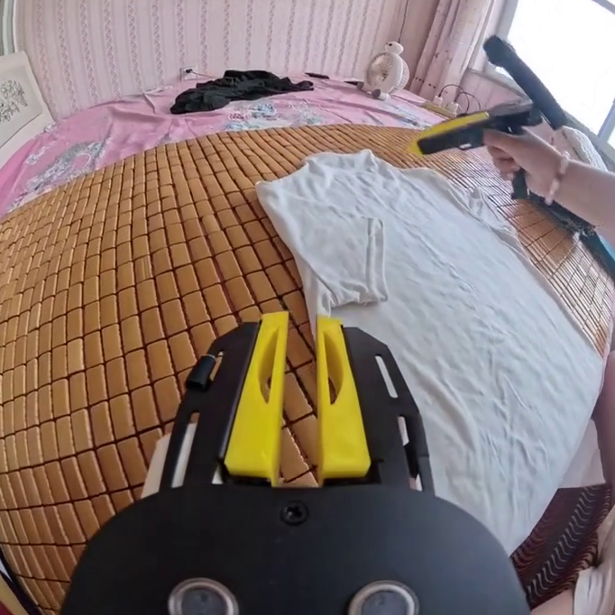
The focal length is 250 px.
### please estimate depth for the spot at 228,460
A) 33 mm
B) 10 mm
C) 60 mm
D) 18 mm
C

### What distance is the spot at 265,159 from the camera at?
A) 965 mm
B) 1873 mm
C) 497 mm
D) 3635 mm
C

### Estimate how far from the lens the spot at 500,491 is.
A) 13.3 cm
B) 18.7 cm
B

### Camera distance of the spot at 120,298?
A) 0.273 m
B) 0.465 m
A

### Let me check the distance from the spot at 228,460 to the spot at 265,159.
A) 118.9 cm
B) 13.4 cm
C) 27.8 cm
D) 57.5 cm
D

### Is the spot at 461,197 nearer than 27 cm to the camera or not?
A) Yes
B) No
B

